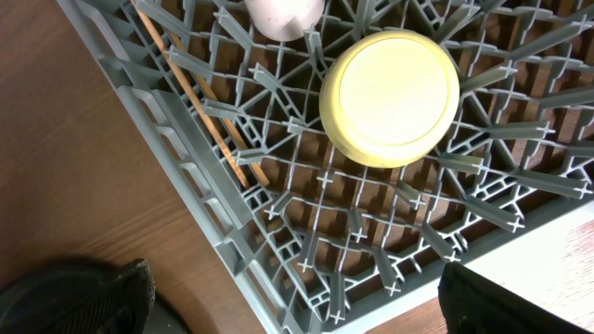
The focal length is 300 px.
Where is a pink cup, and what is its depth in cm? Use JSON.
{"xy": [281, 17], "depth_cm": 26.2}
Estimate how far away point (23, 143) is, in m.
0.395
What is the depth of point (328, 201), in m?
0.343
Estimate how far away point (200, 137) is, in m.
0.336
